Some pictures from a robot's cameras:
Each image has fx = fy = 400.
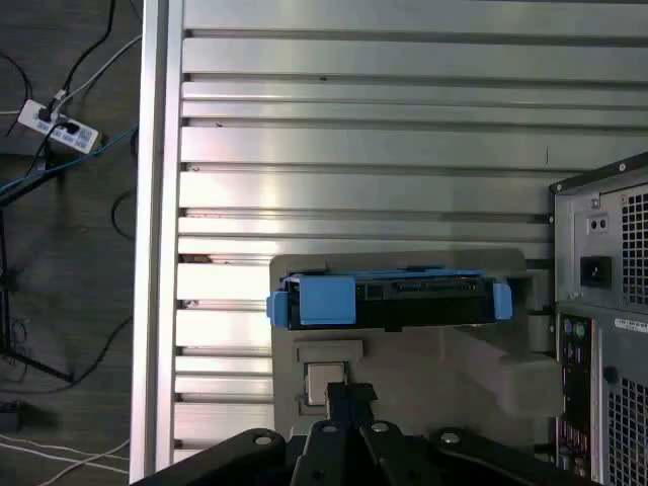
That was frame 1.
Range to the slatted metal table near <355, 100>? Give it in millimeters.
355 millimetres.
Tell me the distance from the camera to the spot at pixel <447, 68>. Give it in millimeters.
355 millimetres.
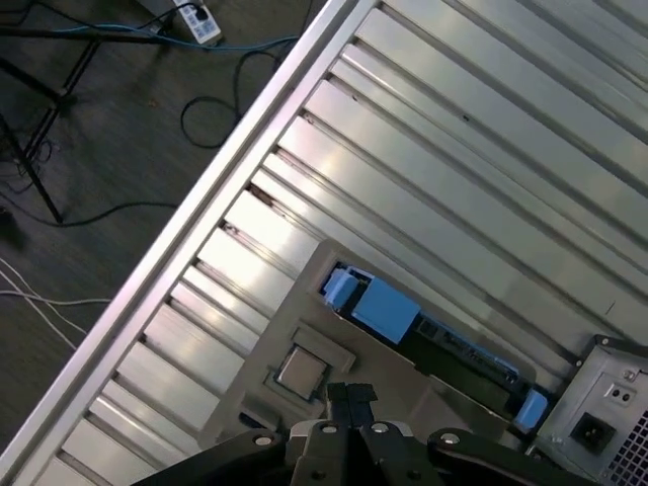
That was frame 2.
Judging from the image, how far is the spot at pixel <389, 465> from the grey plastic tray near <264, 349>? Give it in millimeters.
255 millimetres.
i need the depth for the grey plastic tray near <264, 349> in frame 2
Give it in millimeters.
337 millimetres.
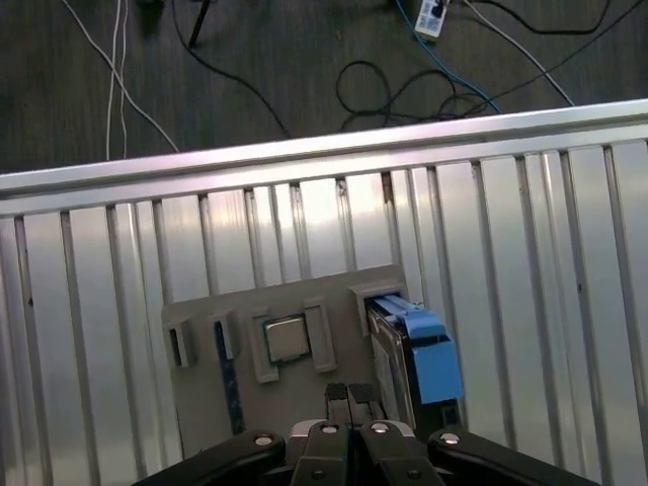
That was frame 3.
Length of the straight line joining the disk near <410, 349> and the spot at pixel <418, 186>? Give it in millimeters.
195 millimetres.
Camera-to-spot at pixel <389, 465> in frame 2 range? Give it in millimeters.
93 millimetres.
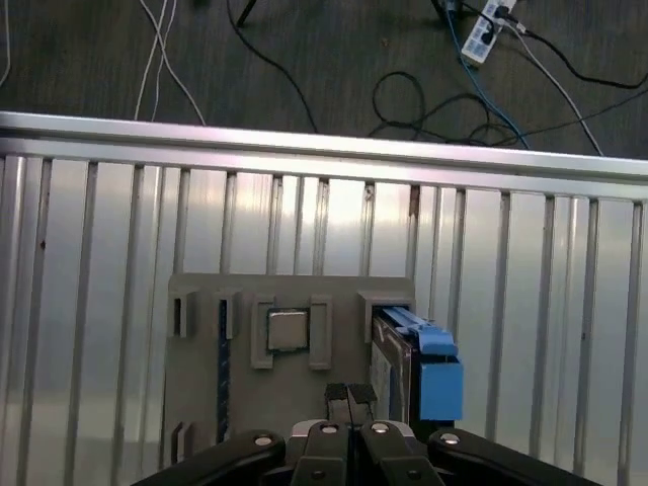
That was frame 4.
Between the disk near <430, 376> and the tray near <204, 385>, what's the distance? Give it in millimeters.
217 millimetres.
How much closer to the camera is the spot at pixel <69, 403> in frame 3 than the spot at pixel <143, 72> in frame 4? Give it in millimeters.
852 millimetres.
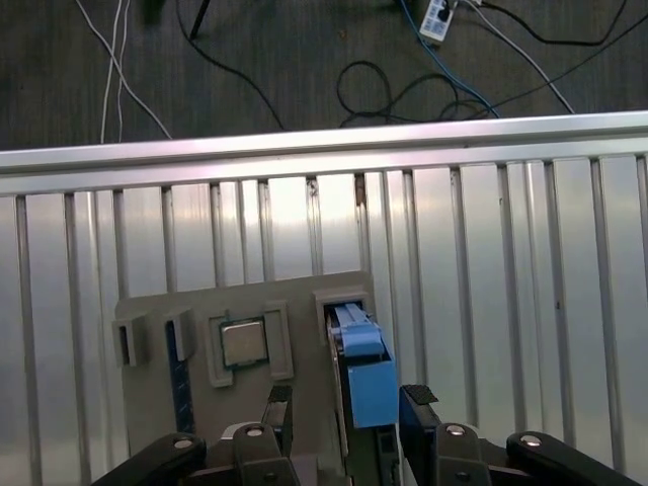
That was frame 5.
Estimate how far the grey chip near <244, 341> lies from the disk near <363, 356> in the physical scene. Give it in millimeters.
161 millimetres.
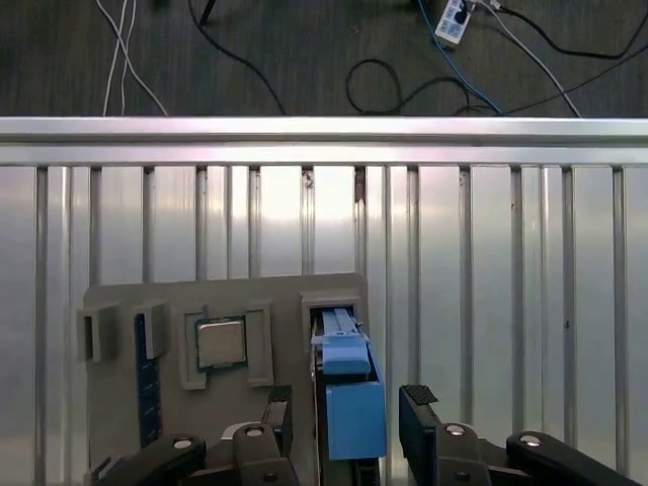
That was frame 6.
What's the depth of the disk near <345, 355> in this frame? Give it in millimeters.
143 millimetres.
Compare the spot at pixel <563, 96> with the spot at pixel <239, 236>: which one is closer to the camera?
The spot at pixel <239, 236>.
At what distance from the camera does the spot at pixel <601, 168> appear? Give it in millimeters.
309 millimetres.
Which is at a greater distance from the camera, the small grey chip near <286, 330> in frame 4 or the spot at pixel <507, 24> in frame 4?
The spot at pixel <507, 24> in frame 4.
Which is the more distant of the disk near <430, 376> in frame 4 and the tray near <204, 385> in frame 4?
The tray.
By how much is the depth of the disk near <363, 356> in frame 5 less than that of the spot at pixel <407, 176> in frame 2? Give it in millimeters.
180 millimetres.
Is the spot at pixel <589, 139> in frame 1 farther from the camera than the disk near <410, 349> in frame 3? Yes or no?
Yes.
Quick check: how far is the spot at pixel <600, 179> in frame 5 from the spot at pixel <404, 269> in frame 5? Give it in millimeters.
186 millimetres.
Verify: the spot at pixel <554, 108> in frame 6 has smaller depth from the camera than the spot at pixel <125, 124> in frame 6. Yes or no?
No.
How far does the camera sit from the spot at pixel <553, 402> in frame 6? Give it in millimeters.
304 millimetres.
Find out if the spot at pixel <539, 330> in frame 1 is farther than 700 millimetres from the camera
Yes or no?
No.
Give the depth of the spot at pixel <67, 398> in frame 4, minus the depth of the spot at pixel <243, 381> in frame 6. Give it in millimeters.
50 millimetres.
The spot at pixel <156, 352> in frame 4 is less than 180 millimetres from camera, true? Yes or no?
No.
